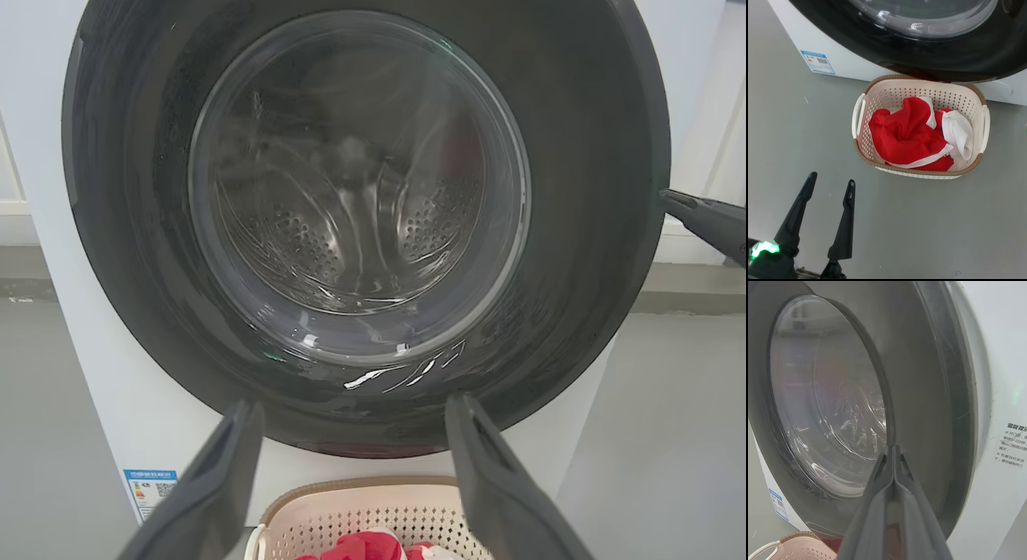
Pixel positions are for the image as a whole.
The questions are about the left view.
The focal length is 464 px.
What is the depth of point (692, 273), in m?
1.407
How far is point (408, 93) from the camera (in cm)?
38.1
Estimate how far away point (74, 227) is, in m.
0.411
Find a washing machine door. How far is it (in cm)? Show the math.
Pixel: (588, 237)
Opposite edges: (76, 228), (660, 228)
Size in pixels = 660 − 76 = 584 px
True size ≈ 47.1 cm
Depth = focal length × true size ÷ size in pixels = 464 × 47.1 ÷ 584 = 37.4 cm
